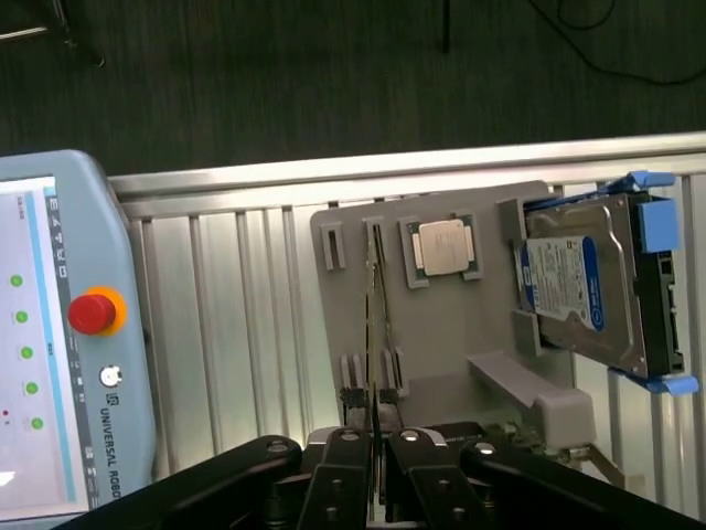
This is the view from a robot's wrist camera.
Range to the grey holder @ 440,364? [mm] 373 millimeters
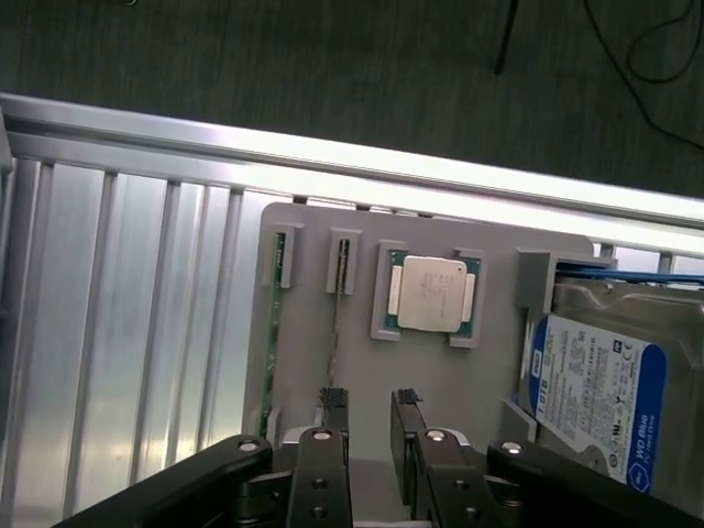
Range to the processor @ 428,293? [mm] 253 millimeters
